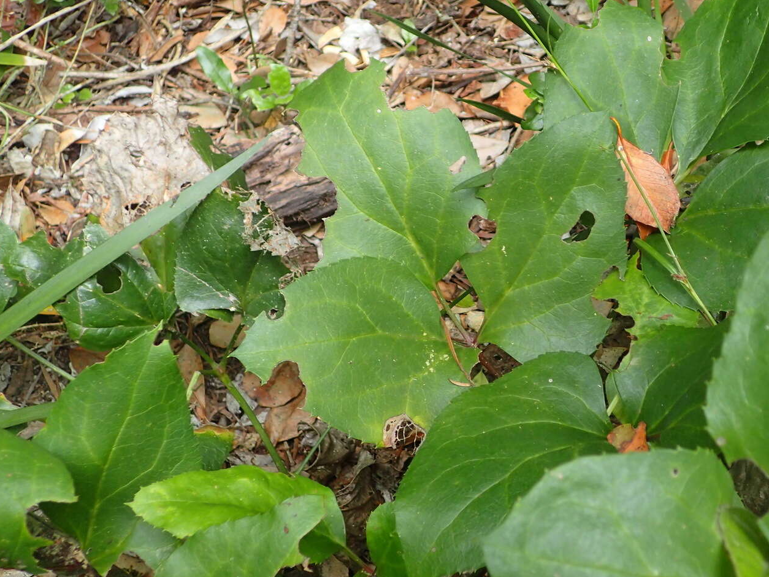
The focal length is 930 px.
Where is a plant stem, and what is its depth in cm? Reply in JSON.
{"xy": [238, 399], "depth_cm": 41.9}
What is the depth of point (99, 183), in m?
0.52
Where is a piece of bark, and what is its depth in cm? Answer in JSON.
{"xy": [286, 177], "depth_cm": 50.3}
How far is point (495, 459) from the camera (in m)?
0.33
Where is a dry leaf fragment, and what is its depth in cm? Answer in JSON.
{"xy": [647, 184], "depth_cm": 39.7}
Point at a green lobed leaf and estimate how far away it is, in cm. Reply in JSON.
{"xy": [537, 244], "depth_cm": 37.7}
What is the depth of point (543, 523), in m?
0.27
